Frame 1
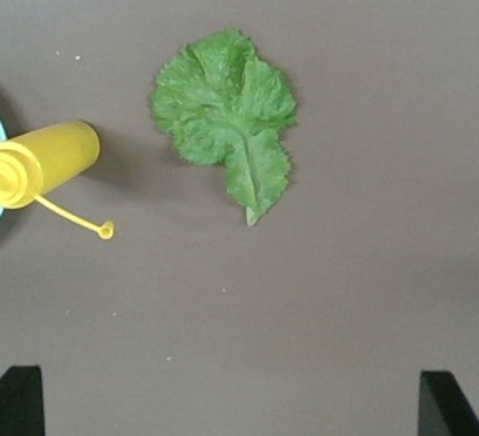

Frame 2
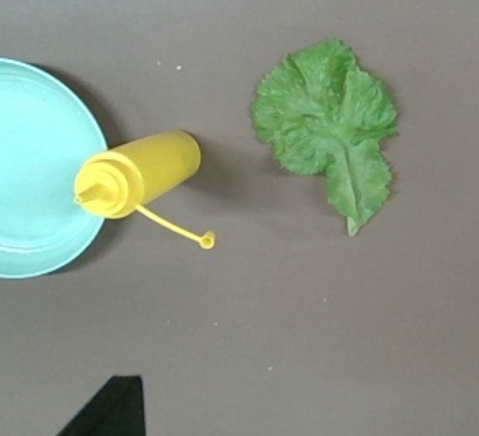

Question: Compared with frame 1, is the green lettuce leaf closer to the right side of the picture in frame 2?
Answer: Yes

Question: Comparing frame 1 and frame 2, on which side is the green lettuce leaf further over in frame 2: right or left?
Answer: Right

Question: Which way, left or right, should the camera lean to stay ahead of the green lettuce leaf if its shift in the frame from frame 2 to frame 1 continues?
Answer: Left

